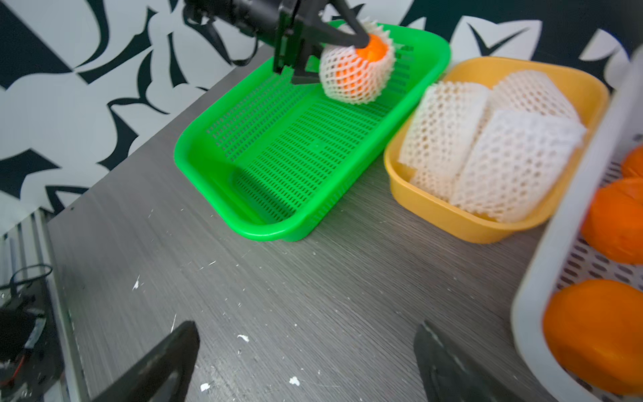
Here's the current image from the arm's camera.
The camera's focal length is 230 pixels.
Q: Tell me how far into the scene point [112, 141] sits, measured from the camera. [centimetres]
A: 56.2 centimetres
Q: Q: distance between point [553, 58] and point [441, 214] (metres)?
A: 0.334 metres
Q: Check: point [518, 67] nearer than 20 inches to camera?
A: Yes
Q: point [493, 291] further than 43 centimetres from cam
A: No
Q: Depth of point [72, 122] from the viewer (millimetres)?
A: 496 millimetres
